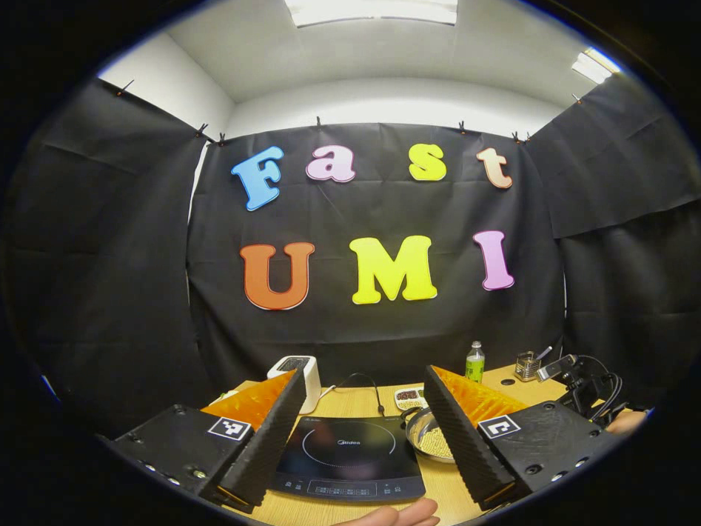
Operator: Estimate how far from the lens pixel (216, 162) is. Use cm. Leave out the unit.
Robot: 103.5
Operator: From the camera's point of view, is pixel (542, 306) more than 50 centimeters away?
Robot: Yes
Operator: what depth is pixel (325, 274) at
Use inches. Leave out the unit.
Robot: 36.7
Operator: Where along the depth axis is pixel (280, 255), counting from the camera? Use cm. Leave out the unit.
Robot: 95.0
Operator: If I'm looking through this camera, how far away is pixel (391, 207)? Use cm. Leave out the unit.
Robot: 96.6
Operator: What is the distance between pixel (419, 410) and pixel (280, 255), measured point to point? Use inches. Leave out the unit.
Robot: 32.0
